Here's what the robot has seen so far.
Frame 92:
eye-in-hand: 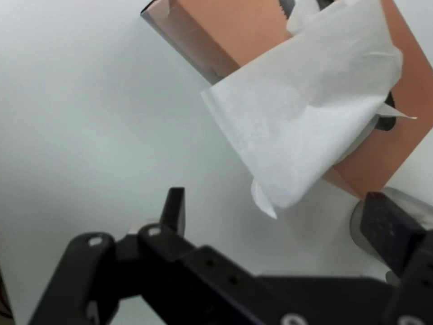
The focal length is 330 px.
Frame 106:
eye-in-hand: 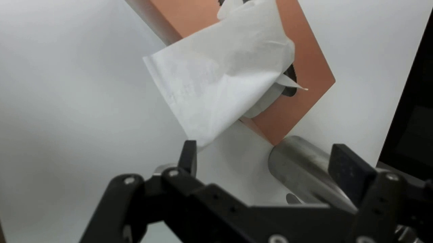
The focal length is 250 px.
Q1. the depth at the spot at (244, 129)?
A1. 17.3 in.

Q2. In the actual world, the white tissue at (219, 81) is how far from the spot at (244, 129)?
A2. 10.8 in.

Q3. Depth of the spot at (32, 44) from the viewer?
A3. 10.6 in.

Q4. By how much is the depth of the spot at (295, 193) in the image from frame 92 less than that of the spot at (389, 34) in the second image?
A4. 14.0 in.

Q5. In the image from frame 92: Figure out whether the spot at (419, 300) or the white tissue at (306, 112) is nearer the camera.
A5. The spot at (419, 300).

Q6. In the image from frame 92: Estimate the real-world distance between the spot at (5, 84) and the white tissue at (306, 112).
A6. 9.9 in.

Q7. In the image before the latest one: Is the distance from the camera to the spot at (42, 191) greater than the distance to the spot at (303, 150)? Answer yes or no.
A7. Yes.

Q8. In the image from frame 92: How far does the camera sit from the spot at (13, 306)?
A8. 13.1 in.

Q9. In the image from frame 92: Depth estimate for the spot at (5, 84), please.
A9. 10.9 in.

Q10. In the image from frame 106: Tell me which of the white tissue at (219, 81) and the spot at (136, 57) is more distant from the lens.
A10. The spot at (136, 57).

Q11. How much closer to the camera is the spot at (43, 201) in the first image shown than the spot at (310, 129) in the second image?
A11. 7.9 in.

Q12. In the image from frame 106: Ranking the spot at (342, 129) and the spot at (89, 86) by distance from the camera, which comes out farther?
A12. The spot at (342, 129).

